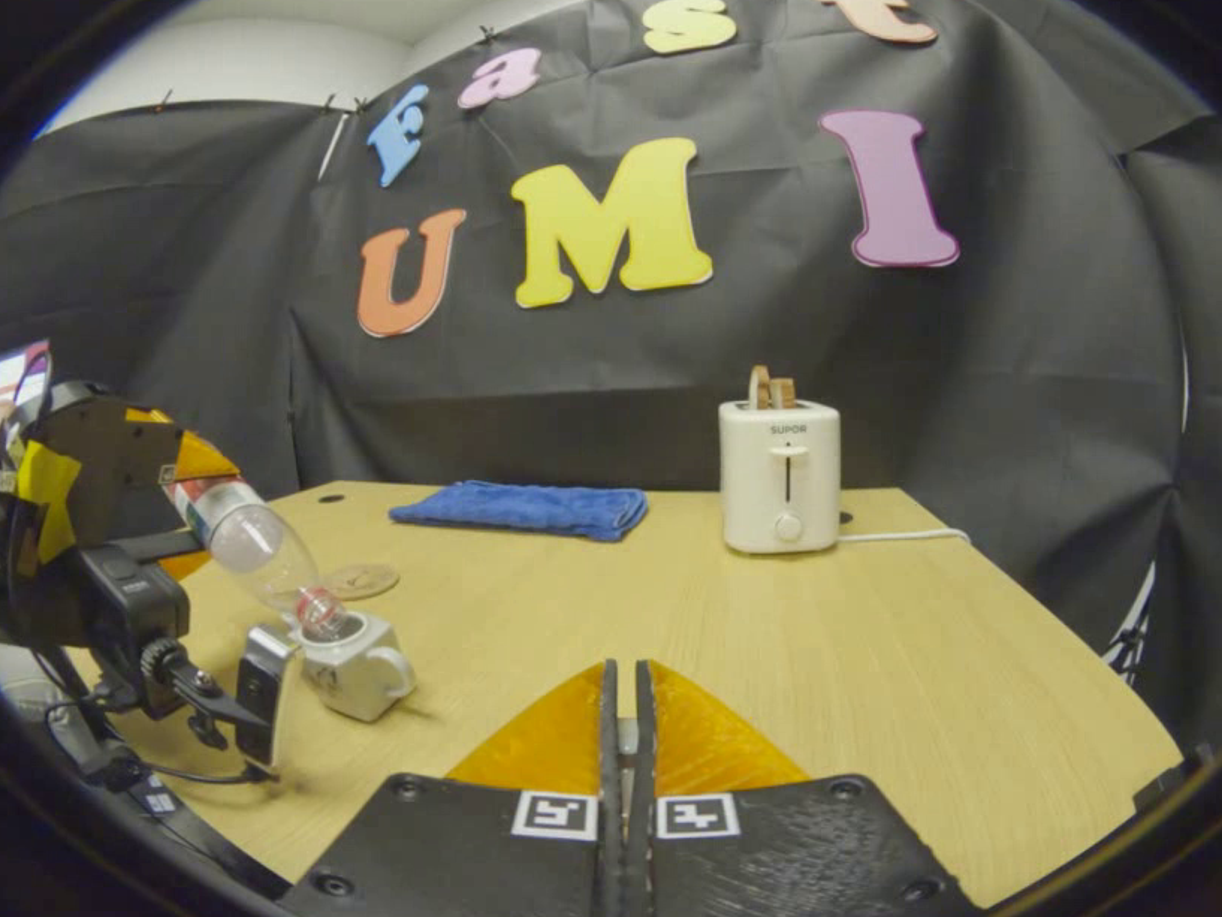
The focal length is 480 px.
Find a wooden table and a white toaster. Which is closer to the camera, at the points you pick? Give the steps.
Wooden table: pixel (869, 669), depth: about 25.0 cm
White toaster: pixel (780, 476), depth: about 44.2 cm
Compare the depths: 25.0 < 44.2
Answer: wooden table
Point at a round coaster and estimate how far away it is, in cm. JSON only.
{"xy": [361, 581], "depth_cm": 41.3}
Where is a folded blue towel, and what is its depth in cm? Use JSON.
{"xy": [521, 509], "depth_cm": 60.5}
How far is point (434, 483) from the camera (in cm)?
88.3
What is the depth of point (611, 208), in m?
0.673
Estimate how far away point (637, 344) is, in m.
0.696
